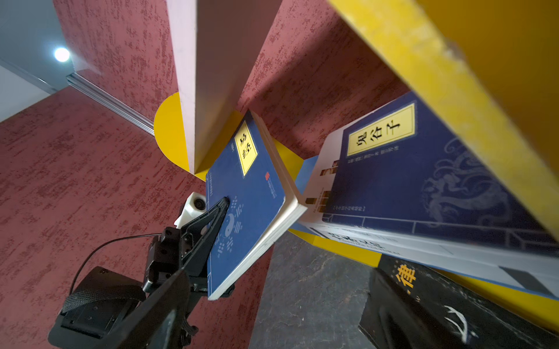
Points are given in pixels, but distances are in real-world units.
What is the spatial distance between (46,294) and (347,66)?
89.8 cm

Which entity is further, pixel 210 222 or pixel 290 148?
pixel 290 148

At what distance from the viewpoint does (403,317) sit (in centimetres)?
6.9

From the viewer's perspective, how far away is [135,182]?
695 mm

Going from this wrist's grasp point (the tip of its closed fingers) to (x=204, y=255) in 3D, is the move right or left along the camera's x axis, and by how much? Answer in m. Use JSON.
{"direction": "left", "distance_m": 0.076}

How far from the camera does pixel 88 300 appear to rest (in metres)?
0.210

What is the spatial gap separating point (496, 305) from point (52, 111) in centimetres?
113.2

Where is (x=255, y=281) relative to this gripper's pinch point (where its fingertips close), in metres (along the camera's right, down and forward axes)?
(-0.080, 0.360, 0.673)

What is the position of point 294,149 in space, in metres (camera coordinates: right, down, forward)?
(0.063, -0.067, 0.682)

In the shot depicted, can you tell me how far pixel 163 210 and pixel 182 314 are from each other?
71.5cm

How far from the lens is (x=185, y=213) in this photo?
0.976 ft

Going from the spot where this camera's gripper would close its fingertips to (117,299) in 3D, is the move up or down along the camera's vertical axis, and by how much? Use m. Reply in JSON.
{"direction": "down", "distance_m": 0.088}

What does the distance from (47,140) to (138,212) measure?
1.112 feet

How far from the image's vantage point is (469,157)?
13.5cm

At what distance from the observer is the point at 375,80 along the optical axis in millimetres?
459

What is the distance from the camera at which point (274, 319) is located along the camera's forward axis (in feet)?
1.904

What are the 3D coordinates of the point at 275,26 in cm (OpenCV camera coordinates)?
(-0.1, -29.3, 43.2)

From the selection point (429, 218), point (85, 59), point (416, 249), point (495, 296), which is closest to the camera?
point (429, 218)

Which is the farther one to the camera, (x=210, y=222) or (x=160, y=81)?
(x=160, y=81)

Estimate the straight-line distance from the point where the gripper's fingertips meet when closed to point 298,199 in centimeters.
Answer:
6.6

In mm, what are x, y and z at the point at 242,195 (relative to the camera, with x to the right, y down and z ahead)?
(-35, 25, 205)

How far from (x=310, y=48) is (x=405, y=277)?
1.493 ft

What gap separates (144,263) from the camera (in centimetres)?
61.4

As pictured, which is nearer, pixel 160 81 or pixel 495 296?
pixel 495 296

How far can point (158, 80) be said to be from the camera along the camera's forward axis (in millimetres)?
627

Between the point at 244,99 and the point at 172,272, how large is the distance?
480 millimetres

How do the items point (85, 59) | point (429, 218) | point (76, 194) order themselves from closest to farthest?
point (429, 218) < point (76, 194) < point (85, 59)
